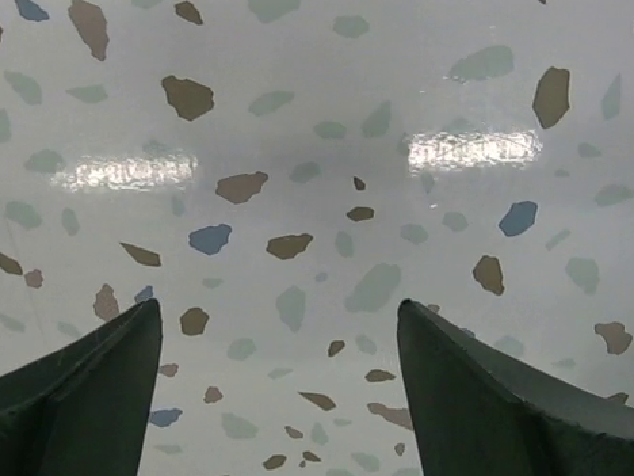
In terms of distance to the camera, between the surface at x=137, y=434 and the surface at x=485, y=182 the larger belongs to the surface at x=485, y=182.
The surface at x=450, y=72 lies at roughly nineteen centimetres from the camera.
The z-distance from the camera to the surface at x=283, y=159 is twenty centimetres.
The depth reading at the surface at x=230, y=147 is twenty centimetres.
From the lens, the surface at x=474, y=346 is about eleven centimetres away.
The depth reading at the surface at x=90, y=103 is nineteen centimetres.
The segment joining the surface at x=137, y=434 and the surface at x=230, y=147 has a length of eleven centimetres.
